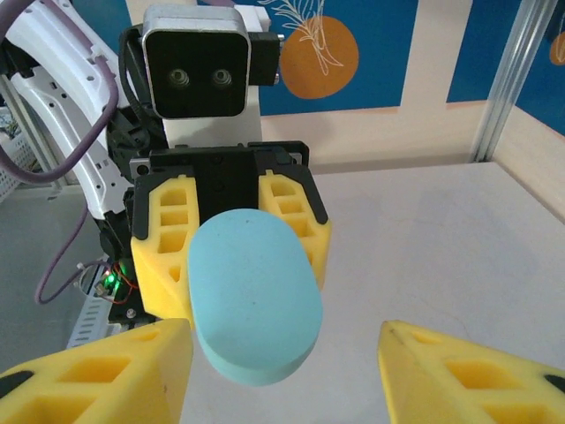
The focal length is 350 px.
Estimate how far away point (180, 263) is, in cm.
12.1
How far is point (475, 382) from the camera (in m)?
0.07
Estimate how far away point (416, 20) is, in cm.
66.8
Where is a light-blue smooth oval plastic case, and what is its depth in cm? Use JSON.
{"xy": [256, 299], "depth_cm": 9.6}
